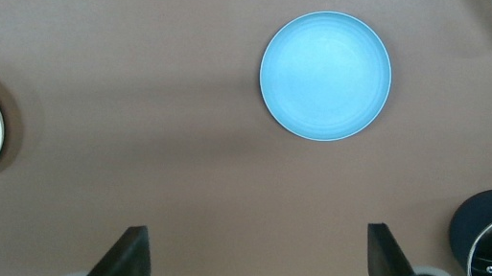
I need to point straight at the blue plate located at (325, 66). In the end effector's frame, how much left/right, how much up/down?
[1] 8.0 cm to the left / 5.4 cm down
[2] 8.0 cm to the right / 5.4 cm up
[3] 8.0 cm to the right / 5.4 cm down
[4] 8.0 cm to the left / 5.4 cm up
2
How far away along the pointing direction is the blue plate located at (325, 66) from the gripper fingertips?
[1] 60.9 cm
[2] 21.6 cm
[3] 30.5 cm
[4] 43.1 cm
4
